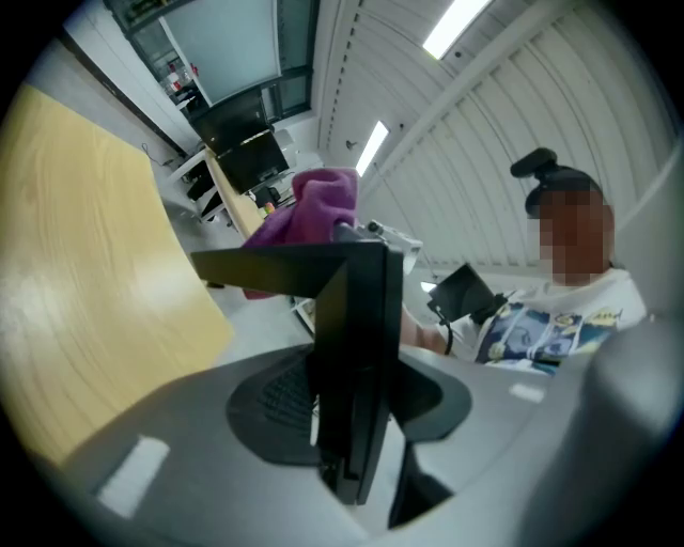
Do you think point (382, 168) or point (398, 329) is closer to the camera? point (398, 329)
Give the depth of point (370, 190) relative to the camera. approximately 3.03 metres
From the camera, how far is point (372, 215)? approximately 3.66 metres
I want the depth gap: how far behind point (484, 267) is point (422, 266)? approximately 1.16 metres
